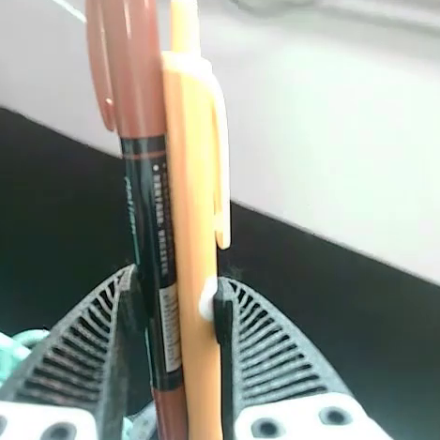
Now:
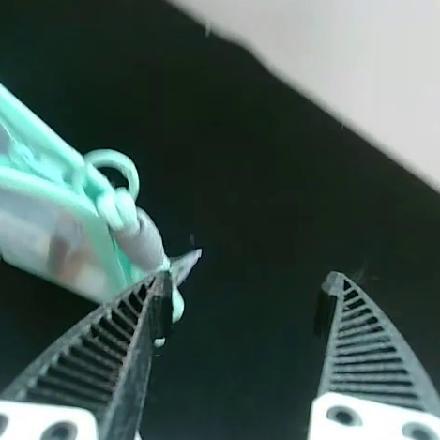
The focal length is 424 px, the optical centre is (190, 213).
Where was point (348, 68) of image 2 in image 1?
[297, 194]
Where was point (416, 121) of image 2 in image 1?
[373, 228]
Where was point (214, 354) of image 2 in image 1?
out of view
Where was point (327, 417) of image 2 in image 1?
on the gripper
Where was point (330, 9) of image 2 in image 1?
[265, 151]
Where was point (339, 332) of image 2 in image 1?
on the gripper
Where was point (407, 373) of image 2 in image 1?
on the gripper
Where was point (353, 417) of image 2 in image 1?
on the gripper
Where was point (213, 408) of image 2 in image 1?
out of view
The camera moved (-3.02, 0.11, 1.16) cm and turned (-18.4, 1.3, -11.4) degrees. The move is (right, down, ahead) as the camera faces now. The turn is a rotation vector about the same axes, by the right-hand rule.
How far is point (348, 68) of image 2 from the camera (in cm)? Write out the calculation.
In image 1: (297, 194)
Lens distortion: small
Corrected for the turn = (297, 194) rotated by (18.4, -1.3, 11.4) degrees = (309, 75)
Disparity in x = 309 − 348 = -39 px
Pixels from centre = 309 − 190 = 119 px
Depth = (focal length × move right − pixels from centre × move ahead) / disparity = (424 × (-3.02) − 119 × 1.16) / (-39) = (-1280.48 − 138.04) / (-39) = -1418.52 / (-39) = 36.4 cm
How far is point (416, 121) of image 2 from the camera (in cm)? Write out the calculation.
In image 1: (373, 228)
Lens distortion: small
Corrected for the turn = (373, 228) rotated by (18.4, -1.3, 11.4) degrees = (374, 126)
Disparity in x = 374 − 416 = -42 px
Pixels from centre = 374 − 190 = 184 px
Depth = (focal length × move right − pixels from centre × move ahead) / disparity = (424 × (-3.02) − 184 × 1.16) / (-42) = (-1280.48 − 213.44) / (-42) = -1493.92 / (-42) = 35.6 cm
